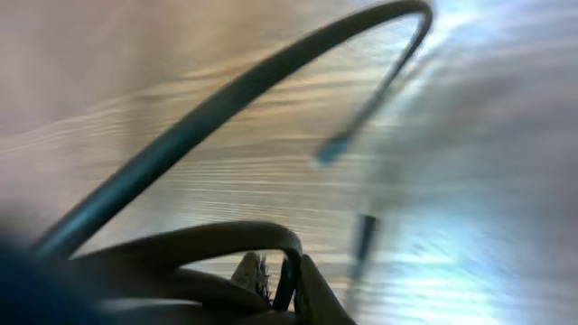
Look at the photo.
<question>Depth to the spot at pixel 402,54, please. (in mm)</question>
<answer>171</answer>
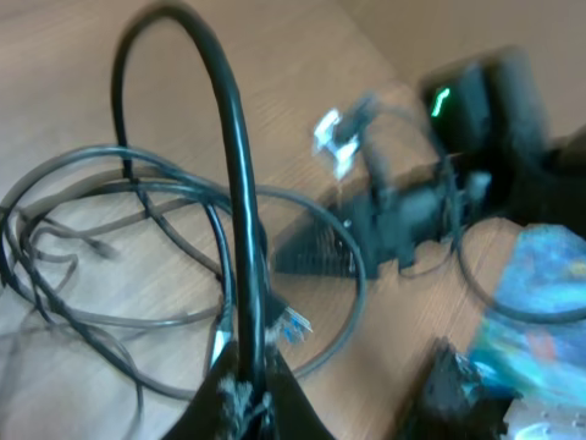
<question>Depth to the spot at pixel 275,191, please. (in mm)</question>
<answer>612</answer>
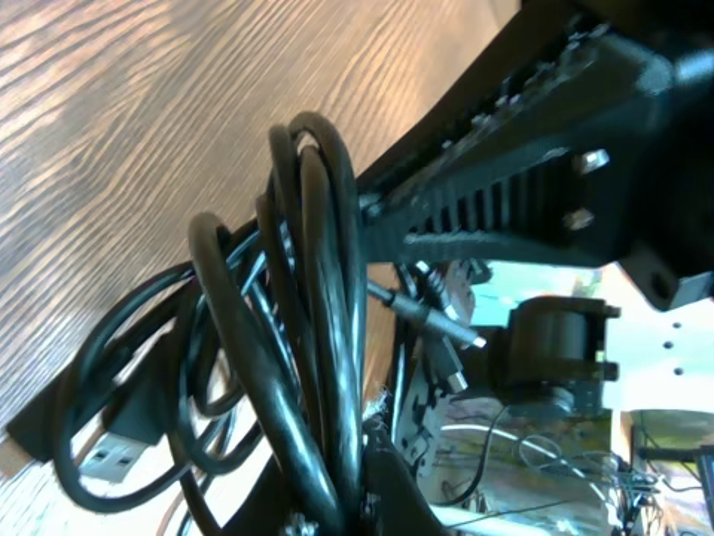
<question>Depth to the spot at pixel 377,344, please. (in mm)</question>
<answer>413</answer>
